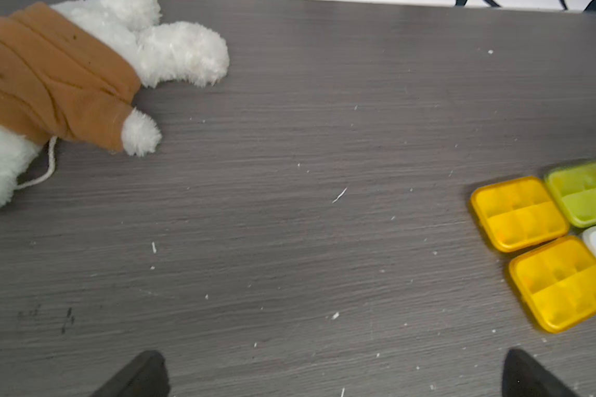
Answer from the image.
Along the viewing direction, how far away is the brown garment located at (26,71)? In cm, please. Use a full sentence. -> From the lens, the brown garment is about 29.6 centimeters away.
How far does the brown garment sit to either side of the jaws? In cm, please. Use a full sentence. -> I need to move sideways to line up with the brown garment, and the move is 25.3 centimeters to the left.
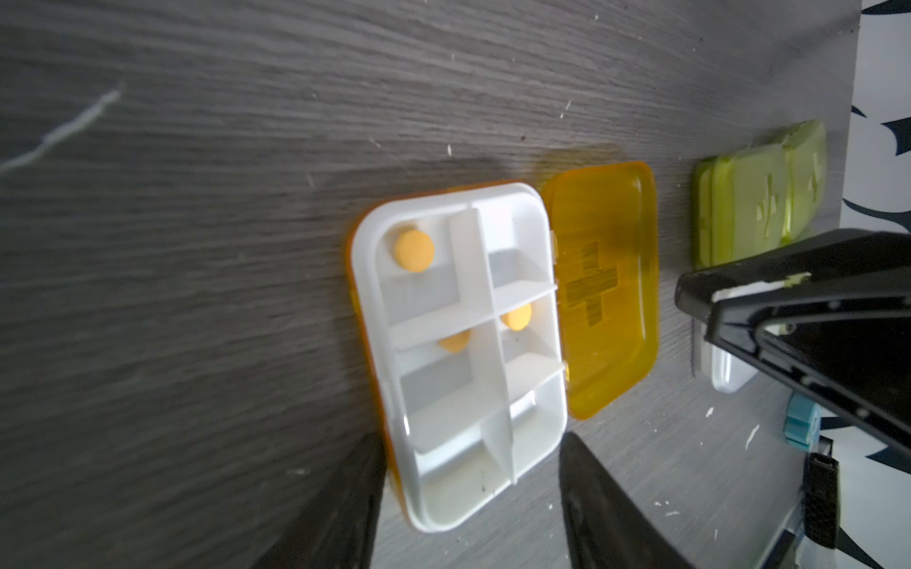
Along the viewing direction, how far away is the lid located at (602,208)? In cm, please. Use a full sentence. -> From the lens, the lid located at (602,208) is about 13.8 centimeters away.
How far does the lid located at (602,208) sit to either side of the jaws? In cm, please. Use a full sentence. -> I need to move sideways to line up with the lid located at (602,208), and the move is 6.1 centimeters to the right.
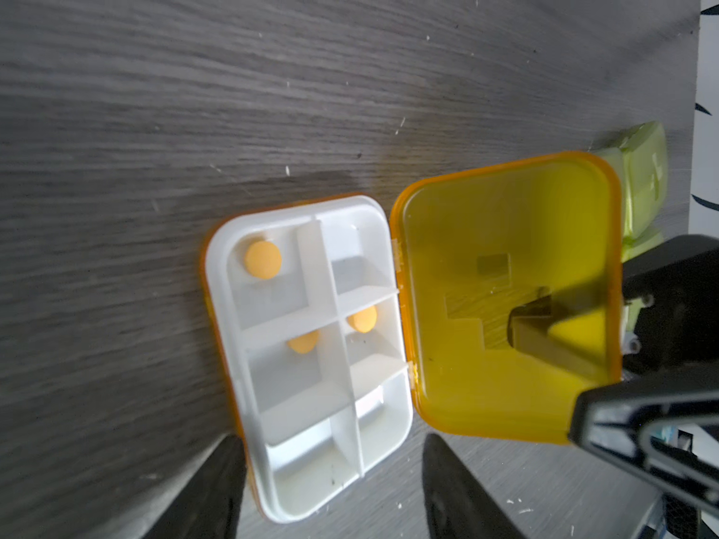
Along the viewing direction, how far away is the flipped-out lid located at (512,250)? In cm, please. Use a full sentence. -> From the lens, the flipped-out lid located at (512,250) is about 10.5 centimeters away.
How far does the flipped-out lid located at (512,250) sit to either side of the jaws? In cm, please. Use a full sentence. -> I need to move sideways to line up with the flipped-out lid located at (512,250), and the move is 6.2 centimeters to the right.
